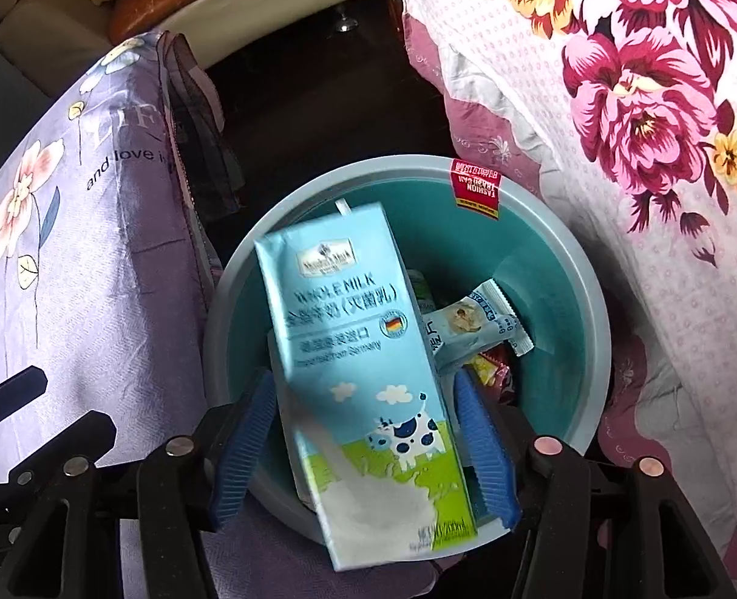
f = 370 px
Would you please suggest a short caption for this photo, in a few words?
Gripper with a milk carton over a bin
Tell me how much more distant the small snack wrapper at pixel 484,321 is than point 281,222. (Unit: inches) Digits only.
2.1
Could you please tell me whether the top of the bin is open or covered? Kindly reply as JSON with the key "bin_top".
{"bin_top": "open"}
Measure how far the small snack wrapper at pixel 484,321 and point 376,196 are from each other. (Unit: inches) Digits only.
5.0
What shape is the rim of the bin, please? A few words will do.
Round, like a circle
